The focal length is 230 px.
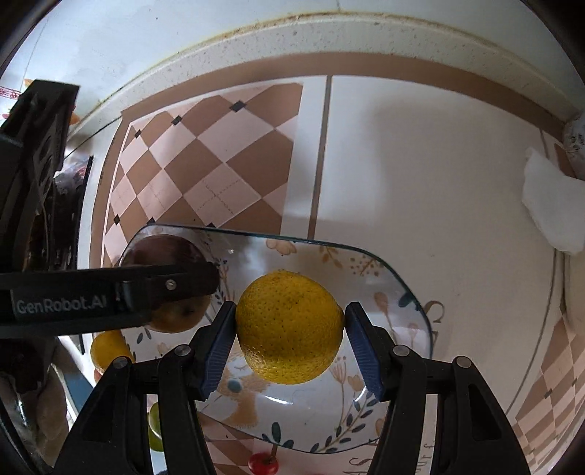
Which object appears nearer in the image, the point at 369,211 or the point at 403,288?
the point at 403,288

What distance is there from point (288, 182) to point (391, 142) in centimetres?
8.1

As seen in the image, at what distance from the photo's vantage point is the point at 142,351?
17.6cm

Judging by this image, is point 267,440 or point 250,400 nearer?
point 267,440

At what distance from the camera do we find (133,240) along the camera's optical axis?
0.559 feet

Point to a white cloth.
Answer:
(552, 205)

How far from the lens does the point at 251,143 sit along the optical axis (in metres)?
0.168

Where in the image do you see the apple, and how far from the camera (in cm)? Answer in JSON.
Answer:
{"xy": [160, 248], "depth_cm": 12.5}

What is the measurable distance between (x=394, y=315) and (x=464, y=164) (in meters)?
0.119

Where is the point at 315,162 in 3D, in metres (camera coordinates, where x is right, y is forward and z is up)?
(0.017, 0.153, 0.061)

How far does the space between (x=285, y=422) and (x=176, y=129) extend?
0.297 metres

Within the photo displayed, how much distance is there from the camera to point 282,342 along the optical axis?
90 mm

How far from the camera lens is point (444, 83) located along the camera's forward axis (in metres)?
0.120

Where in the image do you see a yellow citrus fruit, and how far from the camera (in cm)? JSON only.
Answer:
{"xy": [289, 326], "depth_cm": 9.1}

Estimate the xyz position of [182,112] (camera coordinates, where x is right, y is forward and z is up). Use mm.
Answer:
(-121, 197, 150)

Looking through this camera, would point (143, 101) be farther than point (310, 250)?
Yes

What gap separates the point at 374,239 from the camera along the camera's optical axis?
140mm

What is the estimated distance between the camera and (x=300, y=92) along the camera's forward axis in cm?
15.8

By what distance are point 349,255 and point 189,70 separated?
260 millimetres

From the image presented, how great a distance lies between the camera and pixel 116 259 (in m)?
0.221
